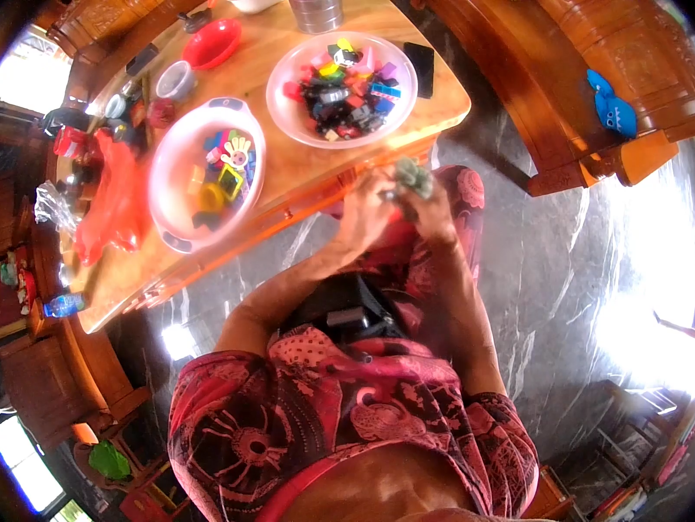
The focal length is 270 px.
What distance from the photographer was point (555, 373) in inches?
43.96

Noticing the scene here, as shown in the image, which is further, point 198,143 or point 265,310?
point 198,143

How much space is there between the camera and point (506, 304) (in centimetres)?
108.0

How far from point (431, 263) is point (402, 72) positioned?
0.38 m

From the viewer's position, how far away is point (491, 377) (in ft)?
1.10

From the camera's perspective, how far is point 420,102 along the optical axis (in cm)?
49.8

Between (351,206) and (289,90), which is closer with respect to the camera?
(351,206)

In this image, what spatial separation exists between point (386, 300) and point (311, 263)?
4.96 inches

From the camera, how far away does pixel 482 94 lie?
0.98 m

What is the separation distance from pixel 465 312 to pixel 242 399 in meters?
0.34

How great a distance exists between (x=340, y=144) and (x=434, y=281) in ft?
0.93

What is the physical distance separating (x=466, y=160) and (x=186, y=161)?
106.7 centimetres

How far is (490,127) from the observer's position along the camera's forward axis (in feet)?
3.32

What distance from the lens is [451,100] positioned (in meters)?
0.49

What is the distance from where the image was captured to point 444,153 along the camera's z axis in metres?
1.05

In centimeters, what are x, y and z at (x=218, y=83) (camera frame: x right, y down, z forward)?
(-35.3, -47.2, 53.9)

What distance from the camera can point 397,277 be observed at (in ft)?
1.56

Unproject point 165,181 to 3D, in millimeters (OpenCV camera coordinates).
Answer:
(-400, -171, 466)

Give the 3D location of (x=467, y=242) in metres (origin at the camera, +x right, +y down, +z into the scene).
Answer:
(0.201, -0.031, 0.417)

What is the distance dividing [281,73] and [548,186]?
3.616 feet
